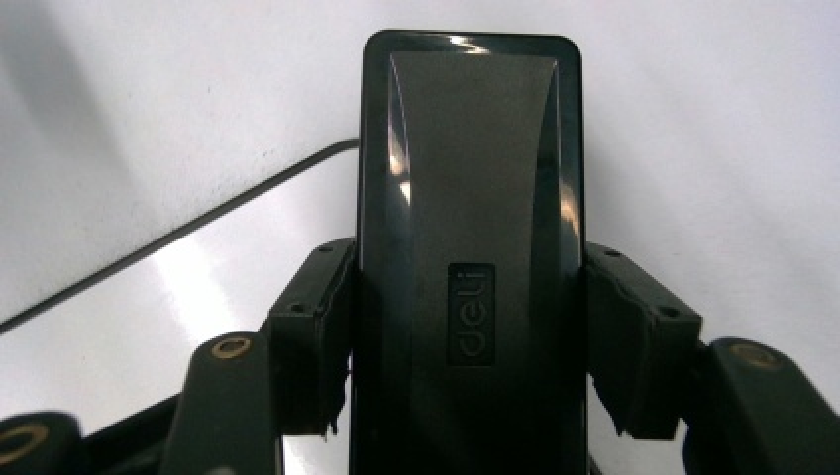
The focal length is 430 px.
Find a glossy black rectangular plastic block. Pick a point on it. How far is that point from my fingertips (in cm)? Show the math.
Where the fingertips would meet: pixel (453, 262), depth ≈ 11.2 cm
Glossy black rectangular plastic block: pixel (470, 317), depth ≈ 7.8 cm
Forward = object depth − fingertip depth = 7.8 − 11.2 = -3.4 cm
Right of the fingertips ≈ 0.0 cm
Down from the fingertips ≈ 0.8 cm
Straight-line distance = √(forward² + right² + down²) = √((-3.4)² + 0.0² + 0.8²) = 3.5 cm
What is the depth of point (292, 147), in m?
0.145
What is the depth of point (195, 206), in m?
0.141
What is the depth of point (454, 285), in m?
0.078
